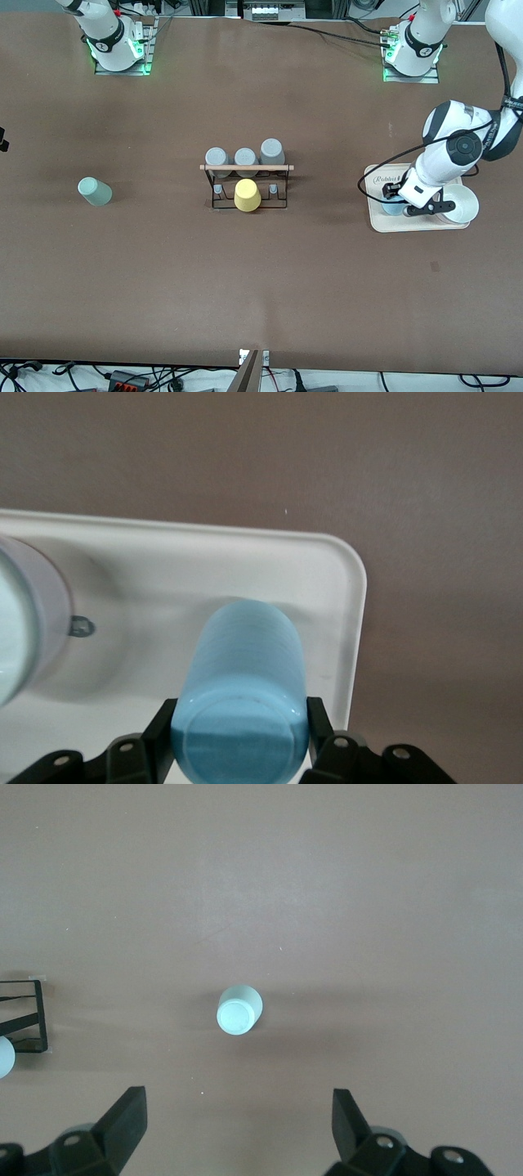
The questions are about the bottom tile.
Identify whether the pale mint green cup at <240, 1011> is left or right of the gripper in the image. left
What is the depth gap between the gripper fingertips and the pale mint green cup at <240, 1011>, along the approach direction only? 29.7 cm
